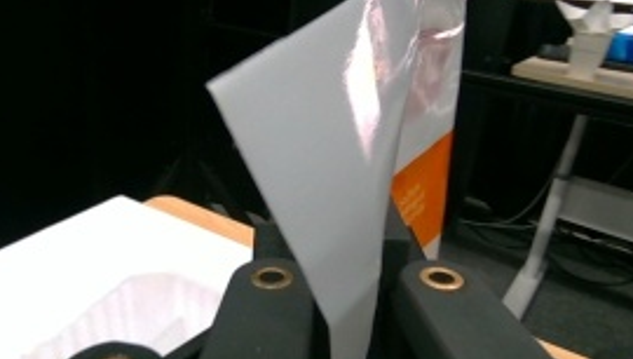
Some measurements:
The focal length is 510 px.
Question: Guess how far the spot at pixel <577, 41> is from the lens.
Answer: 114.3 centimeters

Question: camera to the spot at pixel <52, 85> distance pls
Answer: 118.9 centimeters

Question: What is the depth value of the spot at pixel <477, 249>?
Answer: 193.2 centimeters

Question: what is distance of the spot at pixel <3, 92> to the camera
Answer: 108.7 centimeters

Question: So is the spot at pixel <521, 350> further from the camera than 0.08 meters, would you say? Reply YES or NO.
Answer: NO

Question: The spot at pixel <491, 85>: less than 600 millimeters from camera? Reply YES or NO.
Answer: NO

